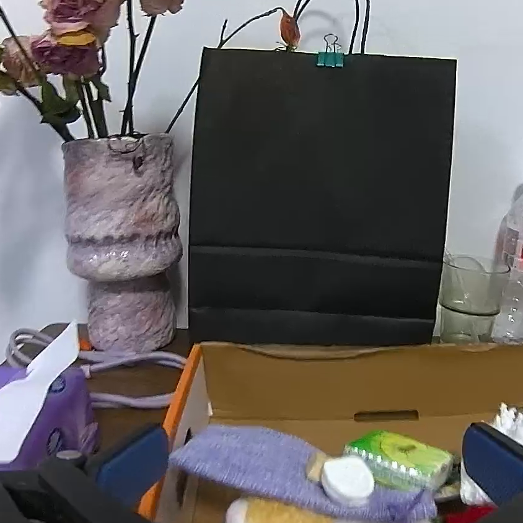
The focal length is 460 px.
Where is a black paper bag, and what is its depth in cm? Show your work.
Position in the image: (320, 194)
Edges: (190, 192), (448, 205)
Apparent span = √((448 − 190)² + (205 − 192)²) = 258 px
True span ≈ 25.2 cm
Distance from the camera = focal length × true span ÷ apparent span = 460 × 25.2 ÷ 258 = 44.9 cm
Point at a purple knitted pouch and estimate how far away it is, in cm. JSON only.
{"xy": [257, 461], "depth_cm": 24.1}
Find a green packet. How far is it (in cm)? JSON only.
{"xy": [399, 458], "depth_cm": 29.4}
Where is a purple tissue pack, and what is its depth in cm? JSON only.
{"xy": [4, 424], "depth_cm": 22.2}
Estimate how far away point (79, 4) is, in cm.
27.3
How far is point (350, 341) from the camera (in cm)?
48.3
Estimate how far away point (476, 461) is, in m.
0.129
